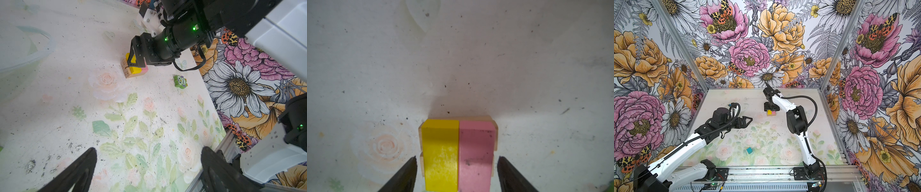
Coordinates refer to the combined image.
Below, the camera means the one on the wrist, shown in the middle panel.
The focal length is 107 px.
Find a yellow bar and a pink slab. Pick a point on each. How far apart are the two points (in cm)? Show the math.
Yellow bar: pixel (440, 149), depth ≈ 8.9 cm
Pink slab: pixel (475, 149), depth ≈ 8.7 cm
Gap in the image plane ≈ 2.9 cm
Depth gap = 8.9 - 8.7 = 0.2 cm
Straight-line distance = sqrt(gap in the image plane^2 + depth gap^2) = sqrt(2.9^2 + 0.2^2) = 2.9 cm
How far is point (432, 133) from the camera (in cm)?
8.6
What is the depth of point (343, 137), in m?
0.14
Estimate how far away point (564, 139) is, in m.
0.13
